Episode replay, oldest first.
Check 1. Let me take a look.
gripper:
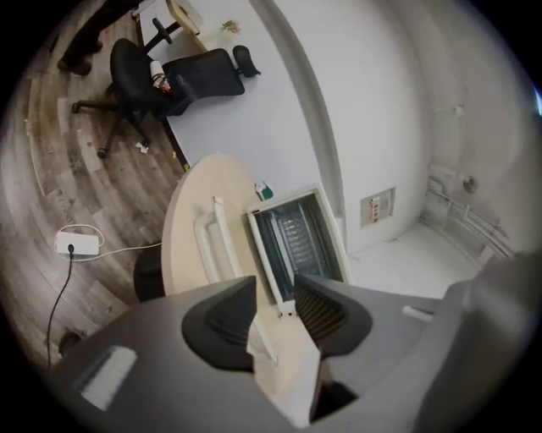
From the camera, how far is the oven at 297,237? 23.7 inches
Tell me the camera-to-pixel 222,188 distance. 12.9 inches
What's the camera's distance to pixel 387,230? 58.7 inches
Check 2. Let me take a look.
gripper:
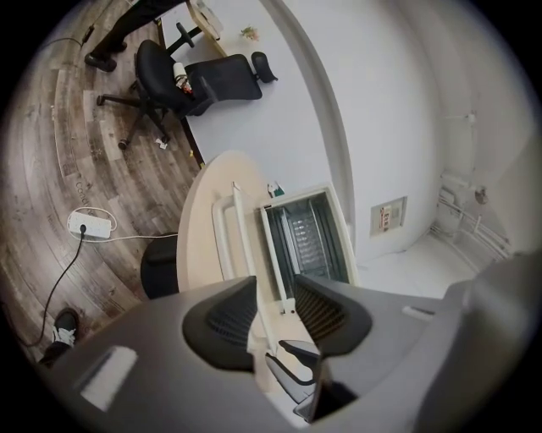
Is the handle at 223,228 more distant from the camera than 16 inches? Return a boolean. false
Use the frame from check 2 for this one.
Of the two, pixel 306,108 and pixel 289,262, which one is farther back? pixel 306,108
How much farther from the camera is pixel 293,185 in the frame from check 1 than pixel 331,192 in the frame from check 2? 34.5 inches
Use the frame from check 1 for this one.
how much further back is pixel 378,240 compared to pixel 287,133 22.2 inches
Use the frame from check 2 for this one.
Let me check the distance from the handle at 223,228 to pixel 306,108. 48.7 inches
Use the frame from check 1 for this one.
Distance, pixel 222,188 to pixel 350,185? 48.6 inches
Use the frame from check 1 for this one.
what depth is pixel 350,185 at 44.6 inches
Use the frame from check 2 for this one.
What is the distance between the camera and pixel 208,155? 44.4 inches
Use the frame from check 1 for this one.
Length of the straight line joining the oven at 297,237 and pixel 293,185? 30.3 inches
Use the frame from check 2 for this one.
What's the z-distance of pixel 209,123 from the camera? 38.7 inches
